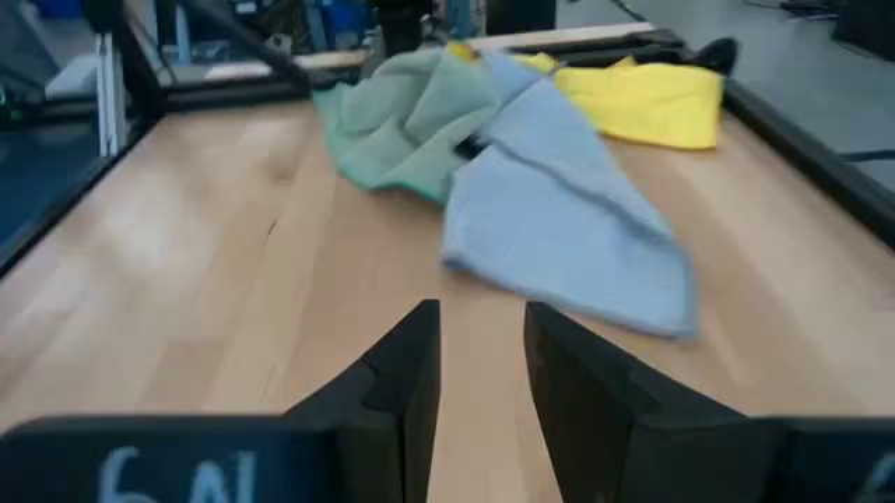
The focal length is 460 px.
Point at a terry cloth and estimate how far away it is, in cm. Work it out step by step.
Pixel: (399, 119)
Edges: (339, 167), (493, 94)
Span in pixels = √((493 - 339)² + (167 - 94)²) = 170 px
Physical span ≈ 17.8 cm
Distance = focal length × physical span / span in pixels = 460 × 17.8 / 170 = 48.2 cm
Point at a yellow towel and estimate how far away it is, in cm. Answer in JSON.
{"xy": [650, 104], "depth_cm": 50.6}
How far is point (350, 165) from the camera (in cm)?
47.6
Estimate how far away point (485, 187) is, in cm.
38.7
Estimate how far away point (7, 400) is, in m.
0.306
